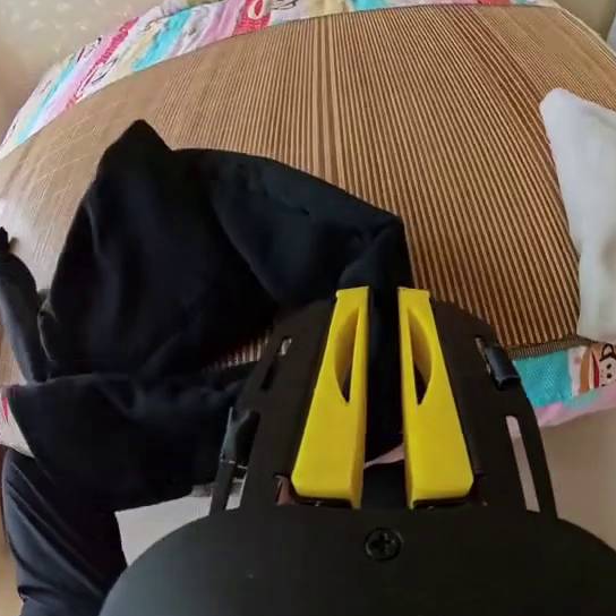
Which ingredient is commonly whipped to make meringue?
Egg whites.
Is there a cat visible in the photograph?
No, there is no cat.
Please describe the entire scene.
A brown, finely striped mat with a colorful patterned border fills much of the view, and a crumpled black cloth item lies across it on the left. A white cloth rests at the right edge. In the foreground is a black gripper with two yellow fingers.
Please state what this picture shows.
The picture shows a black gripper with yellow fingers positioned over dark fabric lying on a brown striped mat.
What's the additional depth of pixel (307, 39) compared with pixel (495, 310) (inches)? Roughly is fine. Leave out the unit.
12
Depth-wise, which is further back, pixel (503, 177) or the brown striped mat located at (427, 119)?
brown striped mat located at (427, 119)
